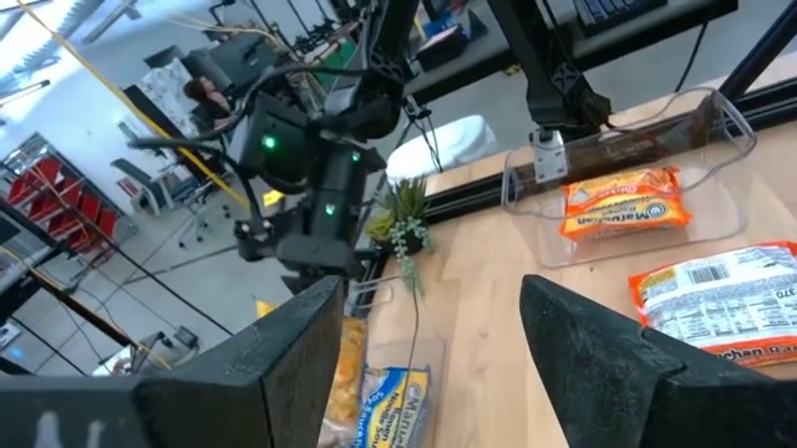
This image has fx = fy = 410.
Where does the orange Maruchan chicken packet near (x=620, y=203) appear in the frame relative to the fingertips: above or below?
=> above
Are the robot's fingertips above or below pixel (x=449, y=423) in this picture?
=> above
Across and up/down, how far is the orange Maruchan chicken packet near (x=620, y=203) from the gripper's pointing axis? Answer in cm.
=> right by 23.4, then down by 7.2
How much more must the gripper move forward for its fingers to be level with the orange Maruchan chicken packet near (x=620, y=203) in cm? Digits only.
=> 33.7
